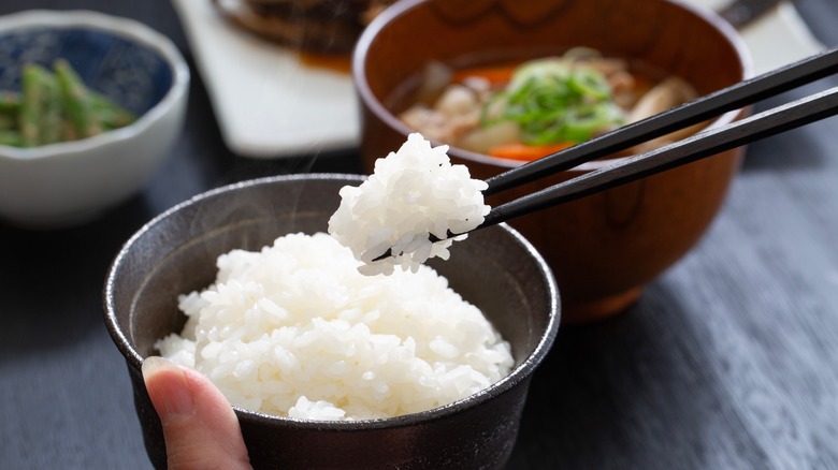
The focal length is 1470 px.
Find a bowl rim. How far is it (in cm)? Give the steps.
Location: (358, 424)
Opposite edges: (106, 276), (542, 360)
Size in the image = sqrt((542 - 106)**2 + (360 - 276)**2) = 444 px
Physical size ~ 10.8 cm
Depth = focal length * physical size / size in the image = 1470 * 10.8 / 444 = 35.8 cm
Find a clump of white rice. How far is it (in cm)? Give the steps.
Location: (333, 336)
Opposite edges: (162, 339), (510, 355)
Size in the image = sqrt((510 - 162)**2 + (355 - 339)**2) = 348 px
Physical size ~ 9.2 cm
Depth = focal length * physical size / size in the image = 1470 * 9.2 / 348 = 38.9 cm
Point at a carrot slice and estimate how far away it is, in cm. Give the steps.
Location: (526, 150)
Opposite edges: (489, 153), (573, 144)
Size in the image = sqrt((573 - 489)**2 + (153 - 144)**2) = 84 px
Physical size ~ 2.9 cm
Depth = focal length * physical size / size in the image = 1470 * 2.9 / 84 = 50.8 cm
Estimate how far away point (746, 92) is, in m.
0.369
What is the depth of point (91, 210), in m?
0.543
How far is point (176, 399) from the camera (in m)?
0.352
